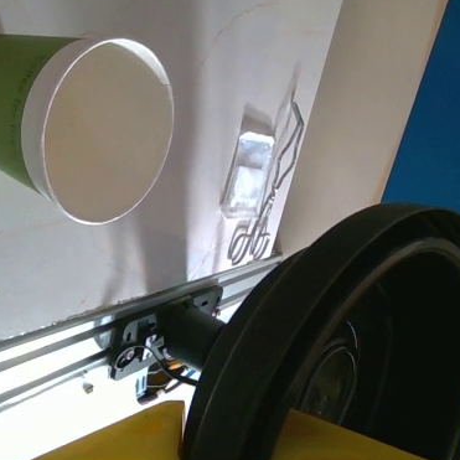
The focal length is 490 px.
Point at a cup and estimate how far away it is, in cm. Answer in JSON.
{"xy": [1, 99], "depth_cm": 21.0}
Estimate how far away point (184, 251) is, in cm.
54.3
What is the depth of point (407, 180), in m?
0.714
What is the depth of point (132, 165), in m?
0.268
